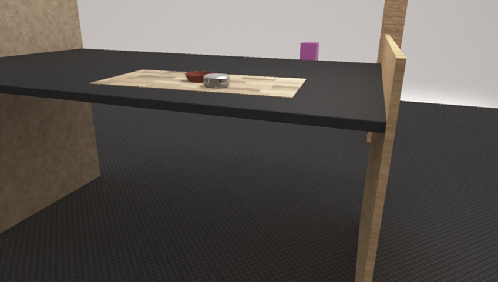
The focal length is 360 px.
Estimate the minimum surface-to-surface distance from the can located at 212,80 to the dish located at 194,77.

1.8 cm

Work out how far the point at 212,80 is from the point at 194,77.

11.0 cm

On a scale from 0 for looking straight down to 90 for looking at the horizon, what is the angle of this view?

71 deg

